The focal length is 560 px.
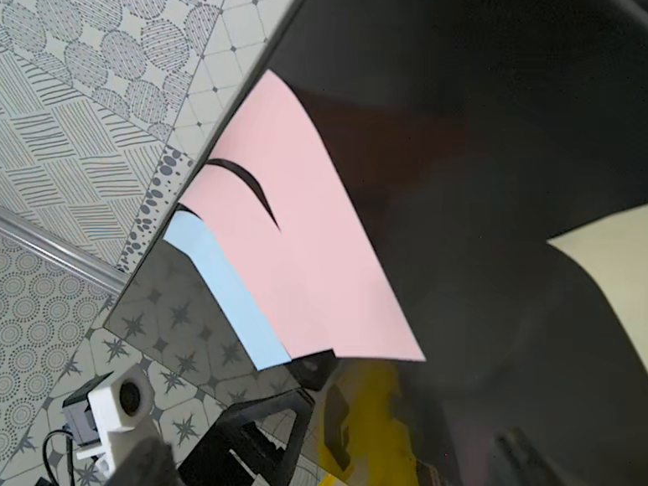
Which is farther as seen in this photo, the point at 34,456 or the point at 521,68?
the point at 34,456

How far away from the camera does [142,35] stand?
0.619m

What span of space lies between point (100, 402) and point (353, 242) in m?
0.276

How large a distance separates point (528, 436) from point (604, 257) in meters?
0.148

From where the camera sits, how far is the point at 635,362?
169 mm

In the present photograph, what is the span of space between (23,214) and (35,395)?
290 mm

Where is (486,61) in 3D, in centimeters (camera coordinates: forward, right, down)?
(10.4, 3.1, -3.3)

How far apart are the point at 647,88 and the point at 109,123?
2.495 ft

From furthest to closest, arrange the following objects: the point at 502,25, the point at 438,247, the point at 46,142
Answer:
the point at 46,142 > the point at 438,247 > the point at 502,25

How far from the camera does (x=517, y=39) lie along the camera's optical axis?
9.6 cm

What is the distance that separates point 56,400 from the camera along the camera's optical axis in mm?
974

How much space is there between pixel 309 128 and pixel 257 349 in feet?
0.549

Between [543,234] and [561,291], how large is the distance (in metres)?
0.024

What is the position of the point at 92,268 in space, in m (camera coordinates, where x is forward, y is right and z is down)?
(1.056, -0.425, 0.035)

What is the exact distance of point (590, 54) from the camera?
0.306 ft

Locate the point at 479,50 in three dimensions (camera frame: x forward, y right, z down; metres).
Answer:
(0.102, 0.029, -0.034)

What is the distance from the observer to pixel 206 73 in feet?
2.078

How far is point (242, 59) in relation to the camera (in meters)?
0.603

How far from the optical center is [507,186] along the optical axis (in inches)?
5.15

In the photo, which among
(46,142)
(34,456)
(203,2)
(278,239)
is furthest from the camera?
(34,456)

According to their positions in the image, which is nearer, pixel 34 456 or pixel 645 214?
pixel 645 214

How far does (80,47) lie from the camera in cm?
66.0

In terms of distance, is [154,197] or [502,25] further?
[154,197]
